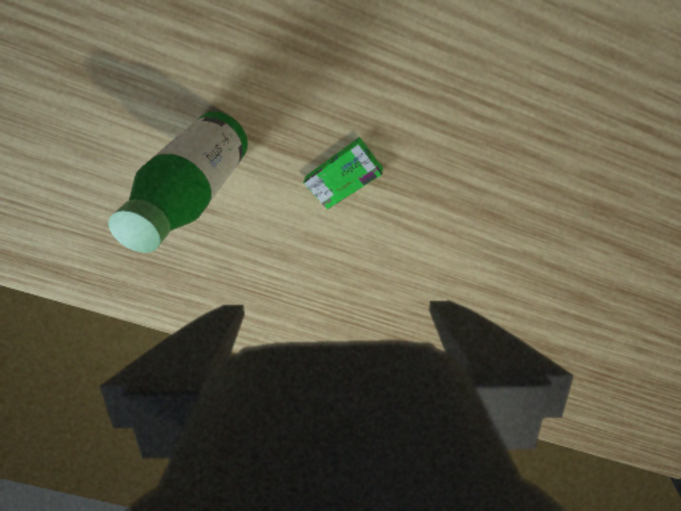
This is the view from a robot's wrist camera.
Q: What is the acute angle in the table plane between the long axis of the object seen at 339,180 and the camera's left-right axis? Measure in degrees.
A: 39 degrees.
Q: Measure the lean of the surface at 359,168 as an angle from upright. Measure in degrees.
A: 90 degrees.
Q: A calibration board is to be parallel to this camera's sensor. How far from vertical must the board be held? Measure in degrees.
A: 50 degrees.
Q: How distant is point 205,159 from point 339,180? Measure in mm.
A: 113 mm.
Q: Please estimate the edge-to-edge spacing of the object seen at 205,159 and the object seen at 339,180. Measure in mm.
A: 56 mm.
